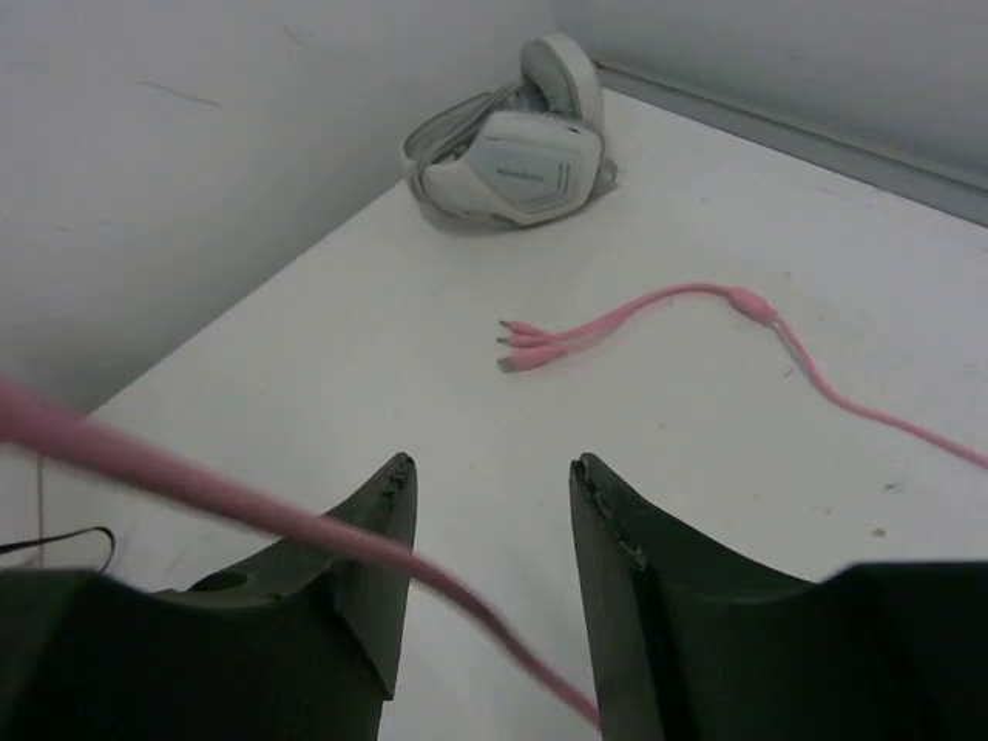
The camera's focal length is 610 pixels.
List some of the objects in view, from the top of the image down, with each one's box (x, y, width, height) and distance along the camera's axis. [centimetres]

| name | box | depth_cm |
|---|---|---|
| white headphones | [401, 32, 213, 193] | 48.6 |
| pink charging cable | [499, 283, 489, 186] | 46.1 |

